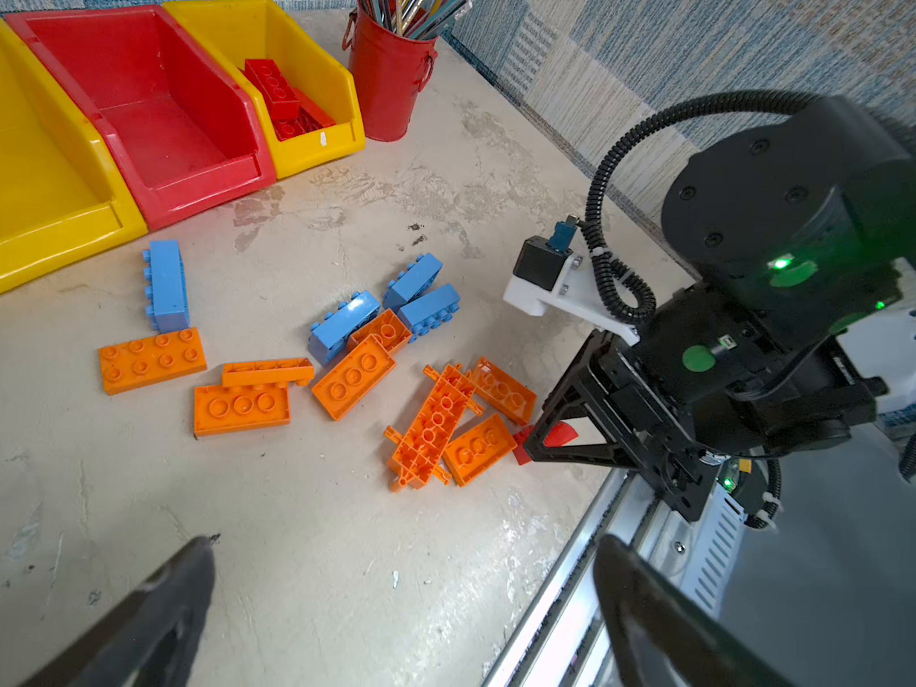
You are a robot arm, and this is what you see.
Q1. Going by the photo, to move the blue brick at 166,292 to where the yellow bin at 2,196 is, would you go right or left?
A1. left

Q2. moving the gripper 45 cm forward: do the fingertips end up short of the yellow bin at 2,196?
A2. No.

